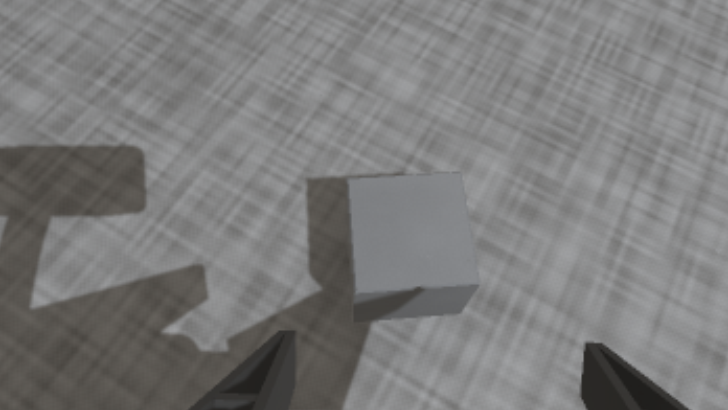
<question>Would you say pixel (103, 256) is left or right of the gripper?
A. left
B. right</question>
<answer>A</answer>
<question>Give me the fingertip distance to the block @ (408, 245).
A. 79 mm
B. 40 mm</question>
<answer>A</answer>
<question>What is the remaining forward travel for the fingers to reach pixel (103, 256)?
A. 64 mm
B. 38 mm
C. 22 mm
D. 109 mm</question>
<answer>D</answer>
